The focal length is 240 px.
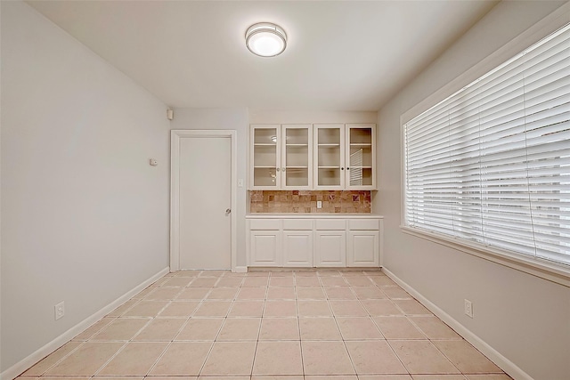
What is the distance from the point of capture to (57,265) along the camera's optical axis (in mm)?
1841

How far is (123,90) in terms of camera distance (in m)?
2.58

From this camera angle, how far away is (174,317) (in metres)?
2.32

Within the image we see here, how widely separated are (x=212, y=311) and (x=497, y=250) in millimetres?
2420

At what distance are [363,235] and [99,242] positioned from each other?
3.22m

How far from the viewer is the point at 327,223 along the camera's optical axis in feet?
12.0

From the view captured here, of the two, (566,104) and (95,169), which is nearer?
(566,104)

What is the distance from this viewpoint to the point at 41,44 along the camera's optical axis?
68.2 inches

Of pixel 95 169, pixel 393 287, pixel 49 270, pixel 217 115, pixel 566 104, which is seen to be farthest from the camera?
pixel 217 115

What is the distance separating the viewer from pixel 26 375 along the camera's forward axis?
5.13ft

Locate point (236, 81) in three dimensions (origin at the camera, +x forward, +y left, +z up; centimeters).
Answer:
(278, 55, 123)

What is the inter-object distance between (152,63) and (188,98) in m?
0.88

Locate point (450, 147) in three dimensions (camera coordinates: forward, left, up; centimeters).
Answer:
(213, -144, 37)

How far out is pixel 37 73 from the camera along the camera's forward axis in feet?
5.59

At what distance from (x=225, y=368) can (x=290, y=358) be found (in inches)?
17.7

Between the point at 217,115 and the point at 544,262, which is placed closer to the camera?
the point at 544,262

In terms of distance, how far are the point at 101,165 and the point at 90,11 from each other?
1.23 meters

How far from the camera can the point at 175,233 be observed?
3.61 meters

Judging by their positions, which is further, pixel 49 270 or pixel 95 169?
pixel 95 169

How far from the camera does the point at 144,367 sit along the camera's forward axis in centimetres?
166

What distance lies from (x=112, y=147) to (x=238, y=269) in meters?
2.23

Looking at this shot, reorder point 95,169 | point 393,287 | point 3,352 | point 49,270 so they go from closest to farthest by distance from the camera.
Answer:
point 3,352 < point 49,270 < point 95,169 < point 393,287

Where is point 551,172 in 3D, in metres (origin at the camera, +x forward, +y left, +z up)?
(1.31, -1.43, 0.10)
